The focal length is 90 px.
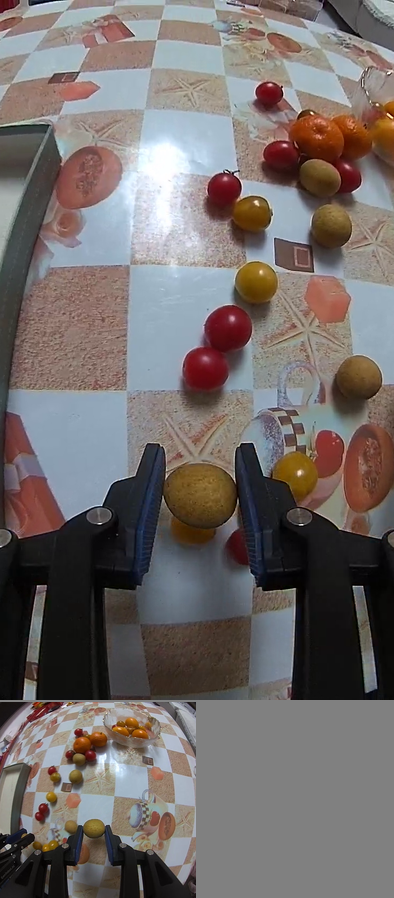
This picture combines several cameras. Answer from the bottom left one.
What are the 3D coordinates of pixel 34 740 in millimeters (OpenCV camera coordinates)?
(-242, -238, 242)

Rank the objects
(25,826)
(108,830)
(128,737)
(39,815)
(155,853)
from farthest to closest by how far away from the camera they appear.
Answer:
(25,826) > (39,815) > (128,737) > (108,830) > (155,853)

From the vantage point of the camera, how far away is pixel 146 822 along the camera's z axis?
14.2 centimetres

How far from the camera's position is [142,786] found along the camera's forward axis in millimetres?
153

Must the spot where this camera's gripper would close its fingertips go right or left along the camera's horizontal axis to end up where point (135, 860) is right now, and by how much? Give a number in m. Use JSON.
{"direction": "right", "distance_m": 0.033}

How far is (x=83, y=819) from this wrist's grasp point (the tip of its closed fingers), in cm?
4.2

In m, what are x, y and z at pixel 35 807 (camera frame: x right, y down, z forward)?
(-0.151, 0.017, 0.188)

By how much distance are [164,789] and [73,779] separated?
170 mm

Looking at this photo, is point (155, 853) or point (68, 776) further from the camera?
point (68, 776)

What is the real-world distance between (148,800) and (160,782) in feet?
0.15

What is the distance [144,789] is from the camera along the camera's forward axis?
151 millimetres

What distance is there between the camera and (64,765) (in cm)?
18.9

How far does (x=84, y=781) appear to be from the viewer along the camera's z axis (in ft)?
0.57

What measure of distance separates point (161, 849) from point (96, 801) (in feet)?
0.52

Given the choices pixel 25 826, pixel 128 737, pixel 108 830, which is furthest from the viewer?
pixel 25 826

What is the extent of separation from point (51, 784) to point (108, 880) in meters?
0.24

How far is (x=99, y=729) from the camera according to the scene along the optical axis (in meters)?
0.19

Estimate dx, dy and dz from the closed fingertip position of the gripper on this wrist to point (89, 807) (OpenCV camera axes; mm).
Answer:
(-9, -30, 37)

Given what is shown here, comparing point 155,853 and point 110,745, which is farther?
point 110,745

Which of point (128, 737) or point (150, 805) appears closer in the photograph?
point (128, 737)

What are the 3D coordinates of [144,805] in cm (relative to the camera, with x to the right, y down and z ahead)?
(8.1, 0.8, 14.7)

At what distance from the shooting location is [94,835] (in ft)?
0.33

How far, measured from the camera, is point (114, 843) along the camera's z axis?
0.247 ft

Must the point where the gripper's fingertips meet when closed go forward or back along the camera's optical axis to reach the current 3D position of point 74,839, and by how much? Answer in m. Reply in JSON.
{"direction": "back", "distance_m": 0.048}

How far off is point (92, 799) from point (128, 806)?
0.208 feet

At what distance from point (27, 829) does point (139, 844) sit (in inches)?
10.52

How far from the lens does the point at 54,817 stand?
174mm
